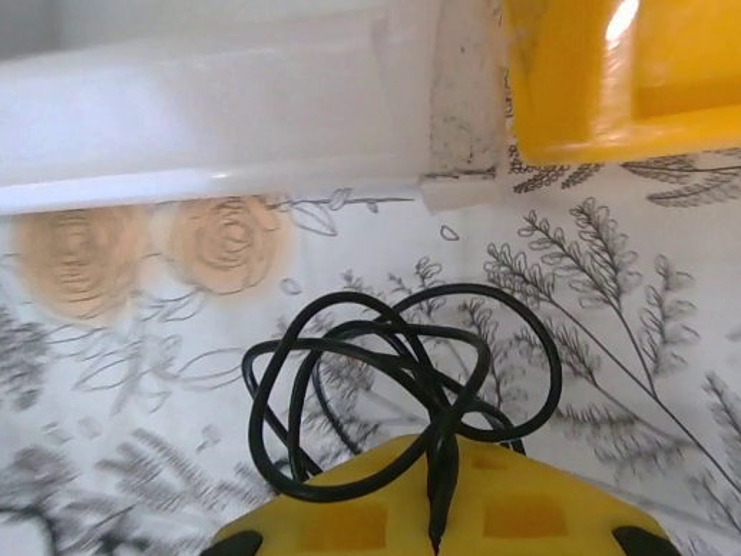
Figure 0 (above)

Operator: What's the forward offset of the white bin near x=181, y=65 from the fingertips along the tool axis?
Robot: around 15 millimeters
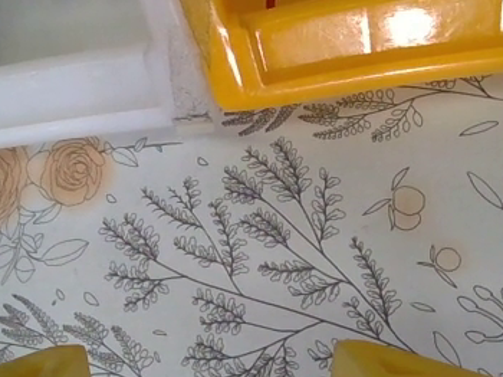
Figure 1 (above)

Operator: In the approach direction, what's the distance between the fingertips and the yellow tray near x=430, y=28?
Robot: around 70 millimeters
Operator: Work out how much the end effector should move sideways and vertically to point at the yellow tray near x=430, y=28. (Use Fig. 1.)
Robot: right by 56 millimeters, up by 41 millimeters
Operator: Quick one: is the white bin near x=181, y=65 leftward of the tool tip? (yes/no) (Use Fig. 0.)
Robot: yes
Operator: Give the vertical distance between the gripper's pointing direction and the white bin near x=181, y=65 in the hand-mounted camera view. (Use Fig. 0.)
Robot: up by 62 millimeters
